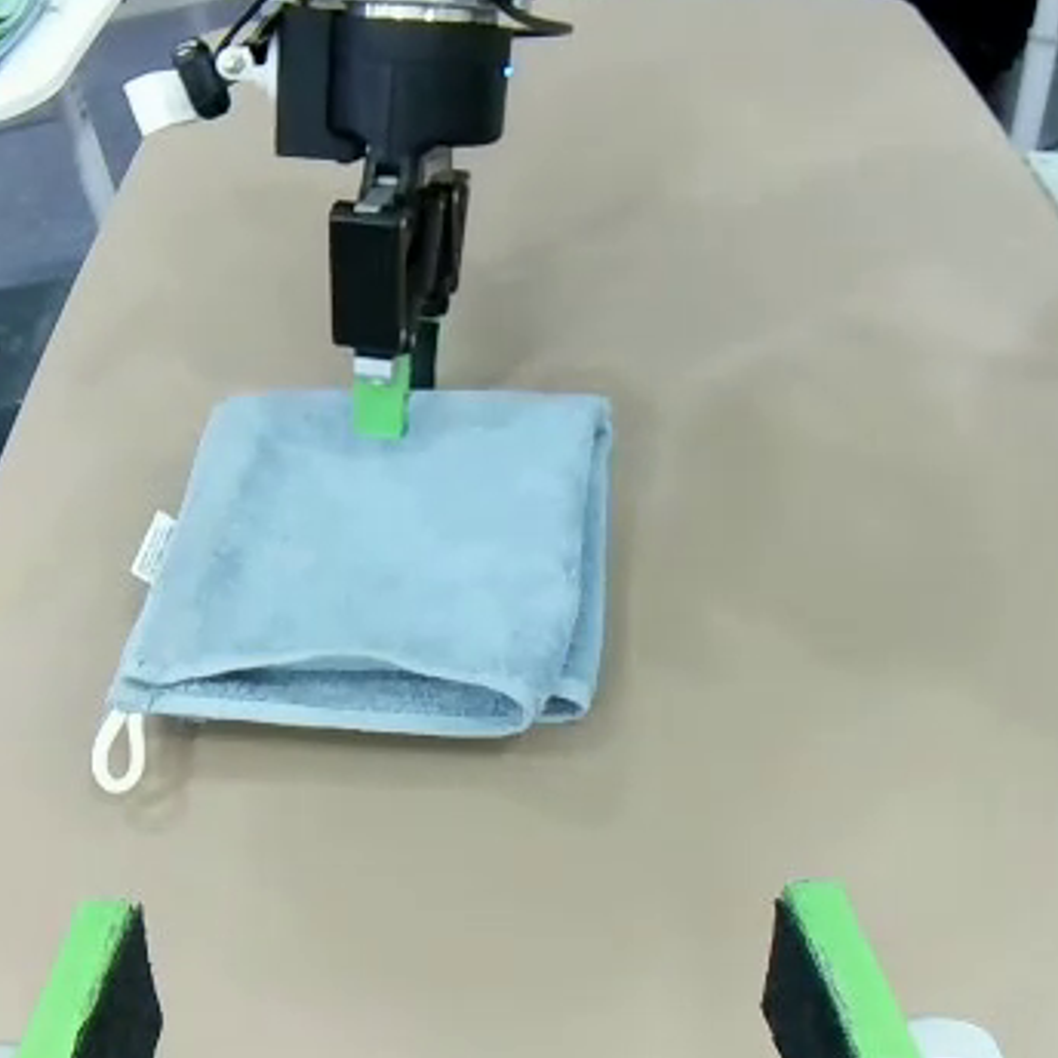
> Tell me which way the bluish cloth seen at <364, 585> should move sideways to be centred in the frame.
right
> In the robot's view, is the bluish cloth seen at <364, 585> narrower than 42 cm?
yes
